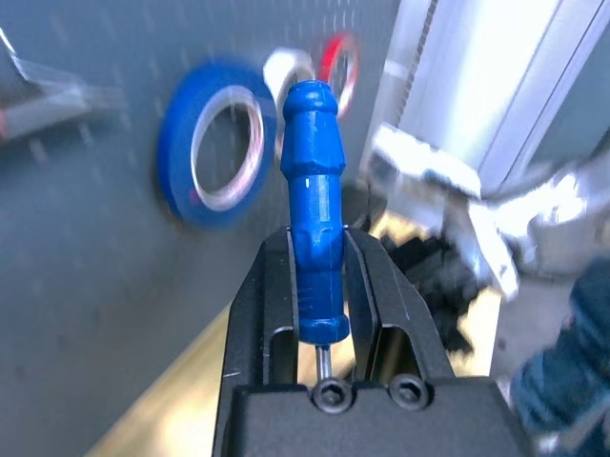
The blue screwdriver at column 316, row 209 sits 12.9 centimeters from the camera.
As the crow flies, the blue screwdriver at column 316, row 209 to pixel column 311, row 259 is 1.7 centimeters.
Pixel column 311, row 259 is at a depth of 12.7 centimeters.
